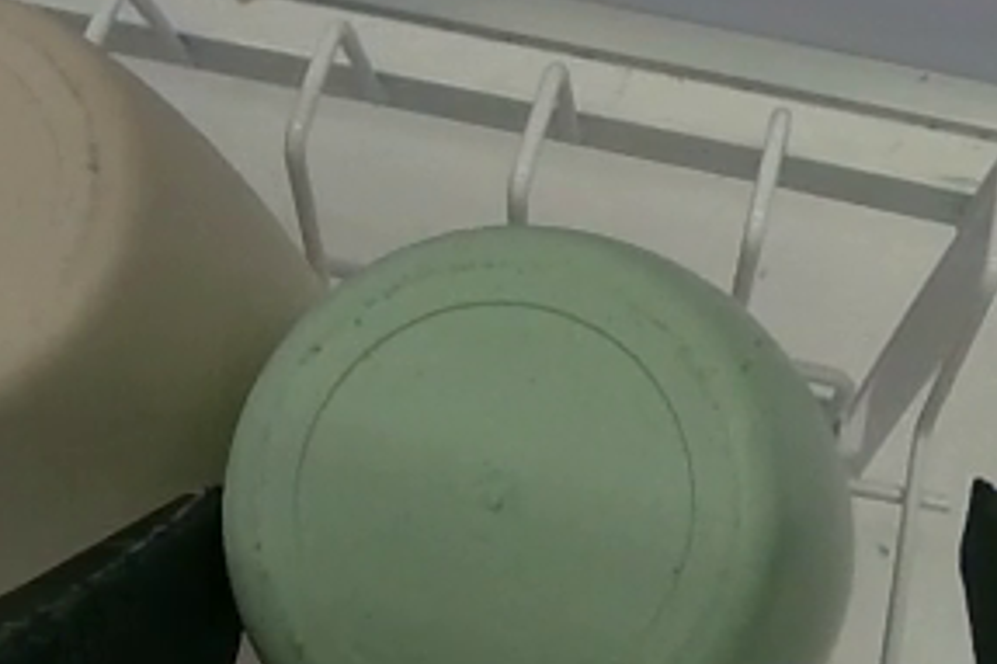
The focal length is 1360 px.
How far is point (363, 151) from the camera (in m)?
0.511
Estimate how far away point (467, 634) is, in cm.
12.2
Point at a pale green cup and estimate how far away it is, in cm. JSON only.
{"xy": [536, 495], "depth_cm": 12.4}
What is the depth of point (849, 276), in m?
0.500
